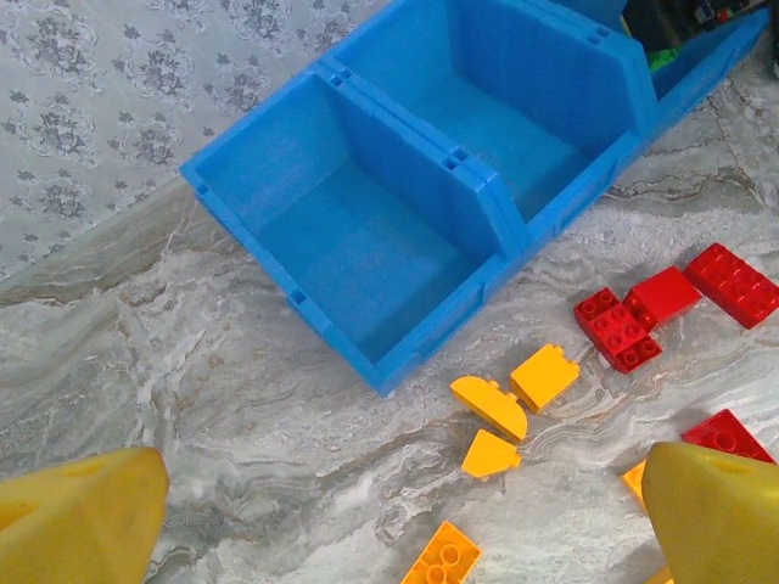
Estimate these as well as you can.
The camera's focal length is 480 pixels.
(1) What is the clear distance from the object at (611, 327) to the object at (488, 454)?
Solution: 0.097m
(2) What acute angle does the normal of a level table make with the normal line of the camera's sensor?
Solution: 27°
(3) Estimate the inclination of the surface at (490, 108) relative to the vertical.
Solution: 88°
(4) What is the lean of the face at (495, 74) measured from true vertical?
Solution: 3°
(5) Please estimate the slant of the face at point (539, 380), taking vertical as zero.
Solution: 90°
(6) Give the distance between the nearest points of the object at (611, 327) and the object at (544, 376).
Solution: 0.027m
